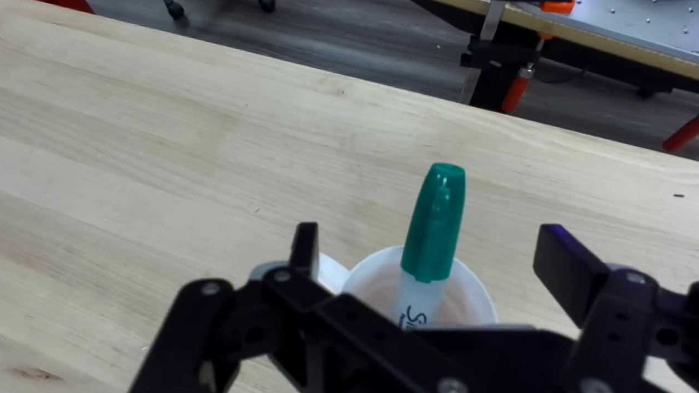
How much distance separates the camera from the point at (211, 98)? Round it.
35cm
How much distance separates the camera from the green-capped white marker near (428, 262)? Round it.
17cm
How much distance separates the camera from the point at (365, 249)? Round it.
28cm
